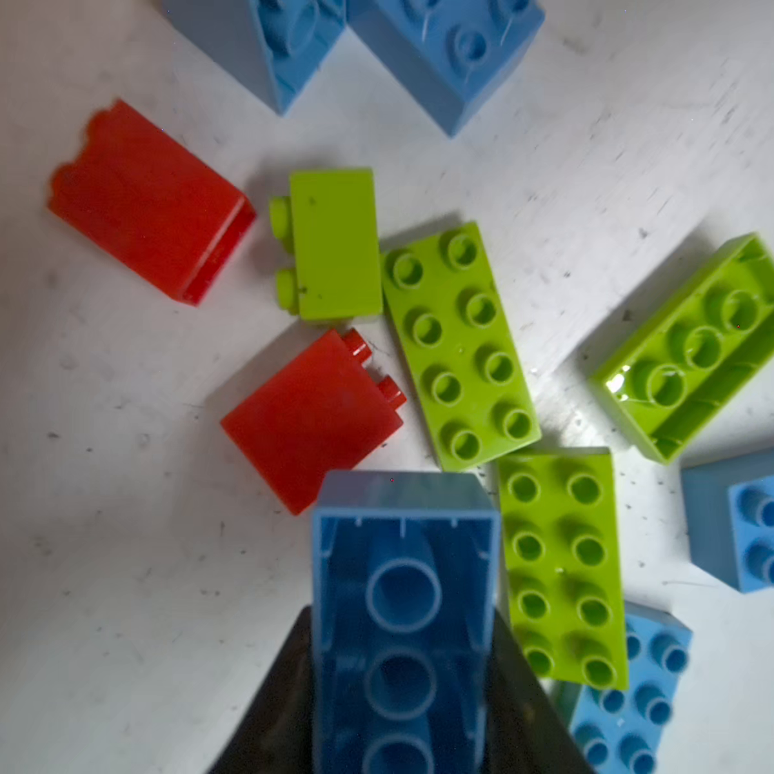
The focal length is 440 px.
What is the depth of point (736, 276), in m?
0.14
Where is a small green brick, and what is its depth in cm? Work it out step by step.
Location: (556, 490)
Endpoints: (553, 452), (573, 682)
Span in pixels = √((573 - 553)² + (682 - 452)²) = 231 px
Real span ≈ 6.2 cm
Depth = focal length · real span / span in pixels = 440 · 6.2 / 231 = 11.8 cm
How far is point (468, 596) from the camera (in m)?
0.08
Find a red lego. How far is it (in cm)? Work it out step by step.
Location: (138, 195)
Endpoints: (112, 255), (188, 151)
Span in pixels = √((188 - 112)² + (255 - 151)²) = 129 px
Real span ≈ 3.1 cm
Depth = focal length · real span / span in pixels = 440 · 3.1 / 129 = 10.6 cm
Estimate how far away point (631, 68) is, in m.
0.14
